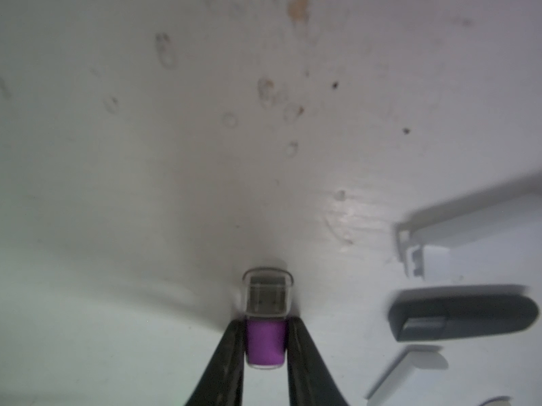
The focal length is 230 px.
1. If I'm looking through this camera, how far away is the black drive at [463, 313]?
85 millimetres
2. Determine whether pixel [269, 285] is located at a distance greater than 100 millimetres from the camera. Answer yes or no.
no
3. depth from camera for pixel [2, 330]
87 millimetres
4. Who's farther from the camera here, the purple drive at [264, 346] or pixel [174, 160]?
the purple drive at [264, 346]
5. Depth reading at pixel [42, 325]?
87 millimetres
6. Determine whether the worktop at [87, 176] is located at a distance greater than 30 millimetres from the camera. Answer yes or no.
yes
7. distance camera pixel [326, 267]
77 millimetres
8. From where this photo was taken, how far away is pixel [497, 329]?
87 millimetres
